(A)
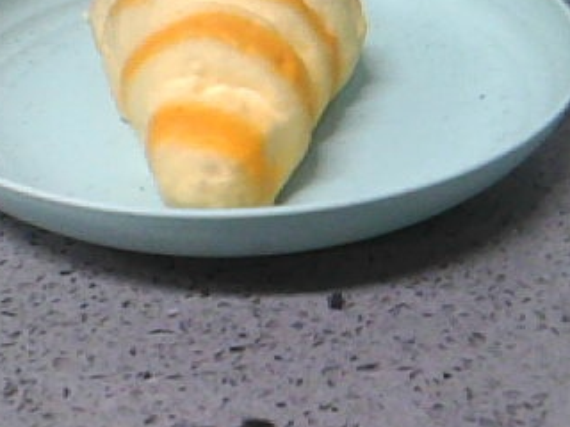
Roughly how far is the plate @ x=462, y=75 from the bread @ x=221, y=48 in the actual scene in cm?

~9.4 cm.

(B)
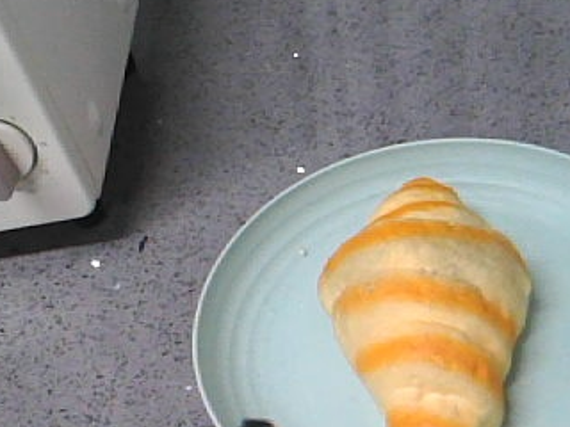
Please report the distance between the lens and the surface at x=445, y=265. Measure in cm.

~33.8 cm.

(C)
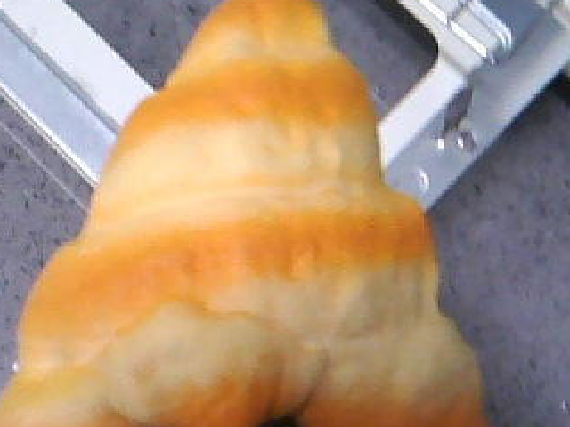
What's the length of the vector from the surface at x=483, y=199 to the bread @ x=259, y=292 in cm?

~25.0 cm.

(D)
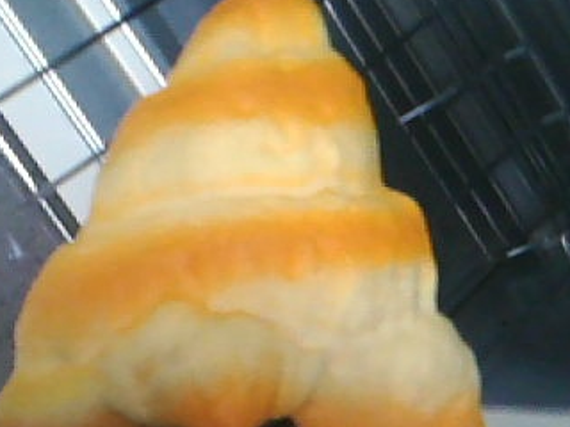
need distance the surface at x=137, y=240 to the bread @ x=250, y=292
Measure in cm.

~1.8 cm.

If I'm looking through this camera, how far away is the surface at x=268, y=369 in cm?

~10.8 cm.

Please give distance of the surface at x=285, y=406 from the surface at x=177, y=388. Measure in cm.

~1.4 cm.

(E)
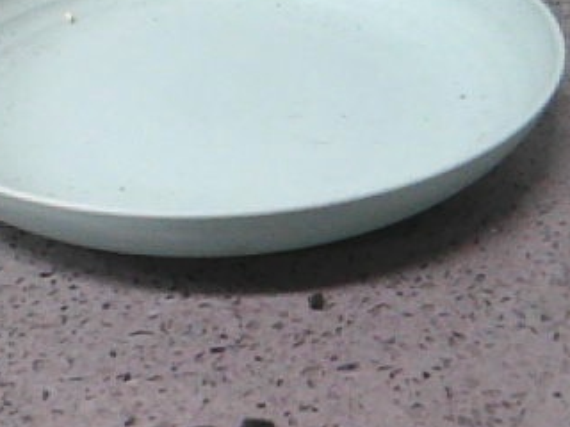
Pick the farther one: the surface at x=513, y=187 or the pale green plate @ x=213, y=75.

The pale green plate @ x=213, y=75.

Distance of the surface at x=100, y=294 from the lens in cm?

~20.3 cm.

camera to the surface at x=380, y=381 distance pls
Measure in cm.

~18.1 cm.

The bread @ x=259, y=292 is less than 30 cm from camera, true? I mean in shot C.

Yep.

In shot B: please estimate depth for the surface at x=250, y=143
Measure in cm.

~49.9 cm.

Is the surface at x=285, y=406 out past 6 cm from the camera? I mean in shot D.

Yep.

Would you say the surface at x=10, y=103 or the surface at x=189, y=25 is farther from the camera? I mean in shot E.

The surface at x=189, y=25.

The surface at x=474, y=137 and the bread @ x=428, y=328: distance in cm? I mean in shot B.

~16.2 cm.

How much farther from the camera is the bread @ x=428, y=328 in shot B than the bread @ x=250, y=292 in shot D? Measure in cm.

21.0 cm.

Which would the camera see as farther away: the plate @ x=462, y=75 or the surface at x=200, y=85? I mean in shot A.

The plate @ x=462, y=75.

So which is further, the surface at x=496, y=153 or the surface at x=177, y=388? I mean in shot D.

The surface at x=496, y=153.

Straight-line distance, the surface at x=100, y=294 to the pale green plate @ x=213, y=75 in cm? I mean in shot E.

~10.7 cm.

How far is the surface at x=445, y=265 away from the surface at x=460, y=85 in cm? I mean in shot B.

~18.1 cm.

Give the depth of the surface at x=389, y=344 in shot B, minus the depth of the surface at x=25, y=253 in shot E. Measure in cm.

11.2 cm.

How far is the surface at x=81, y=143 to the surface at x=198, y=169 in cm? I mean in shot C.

~18.4 cm.

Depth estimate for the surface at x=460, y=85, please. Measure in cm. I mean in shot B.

~49.1 cm.

